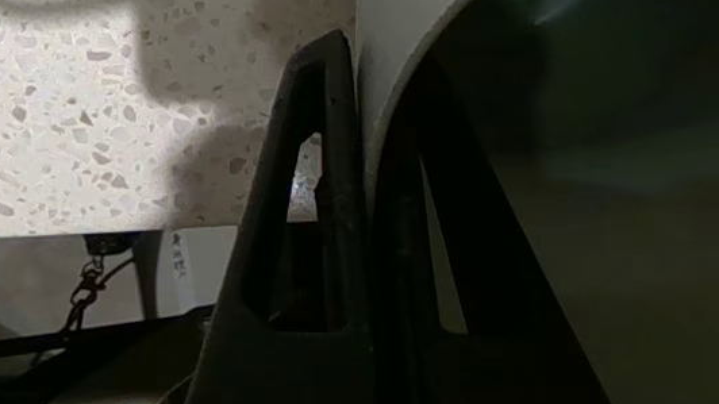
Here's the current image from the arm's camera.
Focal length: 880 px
Q: In this picture, how far from the camera is the spot at [668, 250] (centimetres)? Just the number.
A: 16.6
Q: Assess if the spot at [623, 164] is at a larger distance from the camera than the spot at [126, 130].
A: No
Q: Please tell me whether the spot at [706, 249] or the spot at [102, 14] is farther from the camera.
A: spot at [102, 14]
Q: The grey cup at [637, 54] — depth (centimetres)? Just the number.
A: 18.7
Q: Between the grey cup at [637, 54] and the spot at [379, 172], what's the distance (centimetres)? Just the number.
A: 9.9
Q: Please determine how far apart the spot at [126, 130] and the spot at [623, 164] are. (in centimetres) Just the number.
A: 11.9
Q: Estimate the distance between the camera and the spot at [379, 172]. (in centimetres) Just the number.
A: 10.9
Q: how far away is the spot at [26, 49] from the camera in this shot
(in centimetres) Just the number.
A: 20.7
